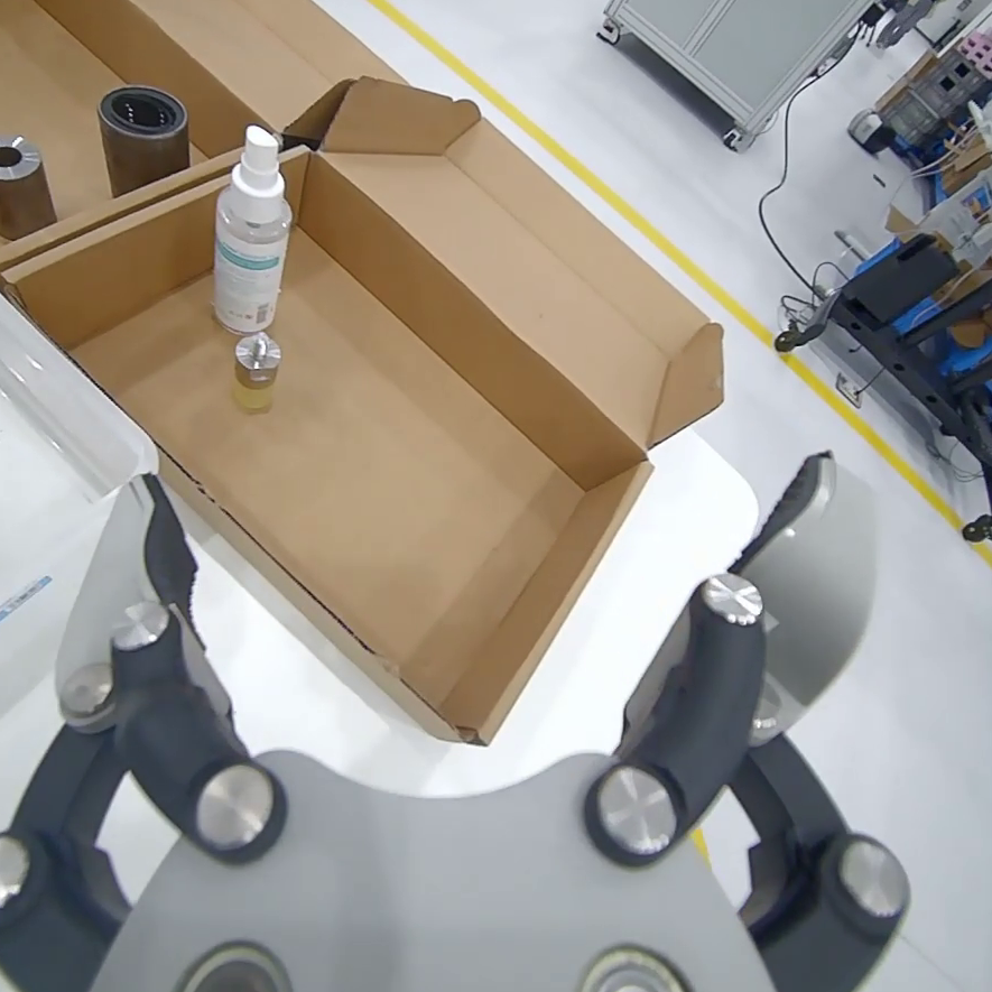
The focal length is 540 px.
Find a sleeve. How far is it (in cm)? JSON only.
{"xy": [144, 139], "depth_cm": 31.6}
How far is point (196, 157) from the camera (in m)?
0.409
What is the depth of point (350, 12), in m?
1.730
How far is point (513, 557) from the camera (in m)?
0.375
